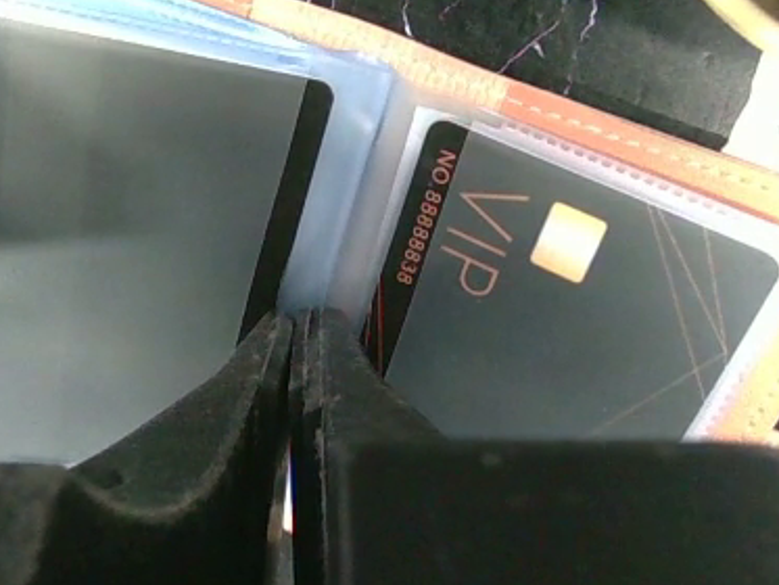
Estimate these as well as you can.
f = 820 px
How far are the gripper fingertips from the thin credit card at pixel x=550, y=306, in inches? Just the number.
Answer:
1.8
